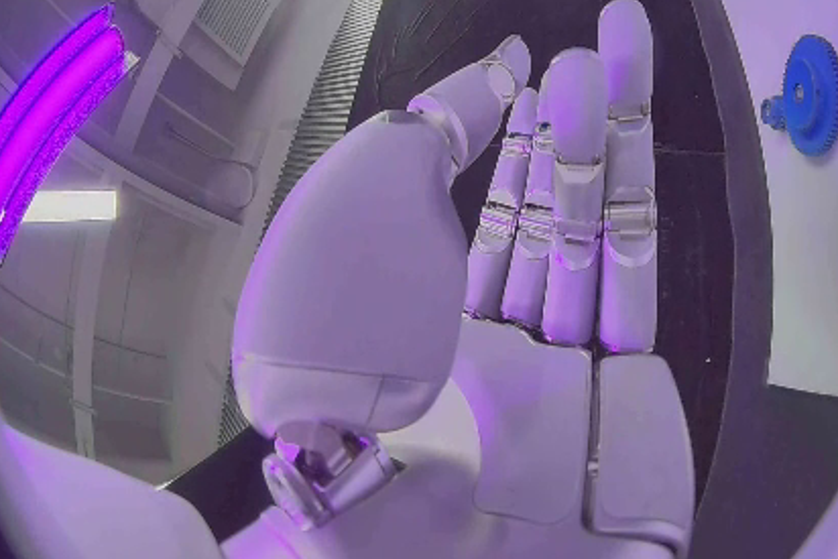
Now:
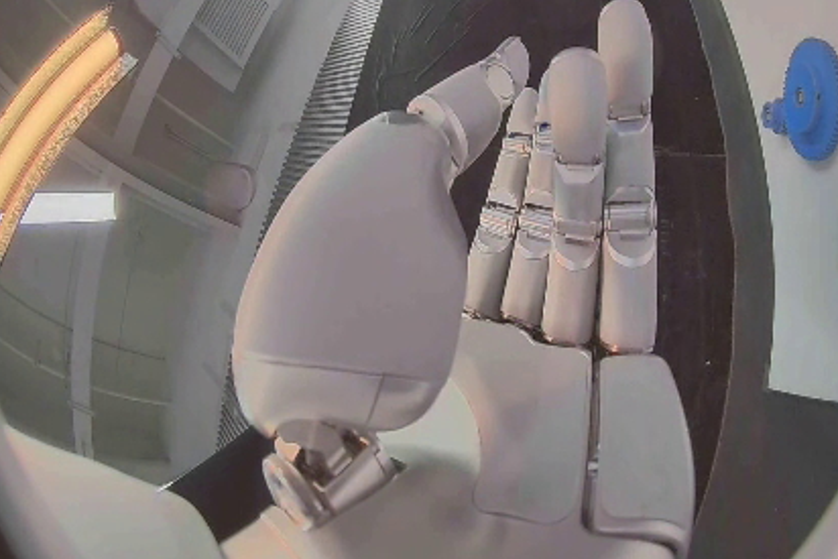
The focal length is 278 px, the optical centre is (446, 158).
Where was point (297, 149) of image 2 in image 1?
[298, 147]
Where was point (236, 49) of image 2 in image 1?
[237, 48]
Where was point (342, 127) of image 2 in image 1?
[343, 125]
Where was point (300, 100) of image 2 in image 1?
[300, 98]
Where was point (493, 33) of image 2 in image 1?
[493, 31]
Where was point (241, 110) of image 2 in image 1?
[241, 109]
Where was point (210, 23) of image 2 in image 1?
[211, 21]
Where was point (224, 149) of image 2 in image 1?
[225, 147]
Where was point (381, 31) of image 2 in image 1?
[381, 29]
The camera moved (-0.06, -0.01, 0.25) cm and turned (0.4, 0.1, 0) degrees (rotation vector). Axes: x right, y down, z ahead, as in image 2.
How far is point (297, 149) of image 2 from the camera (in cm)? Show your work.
Same point in image 1: (298, 147)
Lens distortion: too large to triangulate
Depth by eye ≈ 130.1 cm
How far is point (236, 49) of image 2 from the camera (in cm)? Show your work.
Same point in image 1: (237, 48)
Lens distortion: too large to triangulate
Depth by eye ≈ 128.3 cm
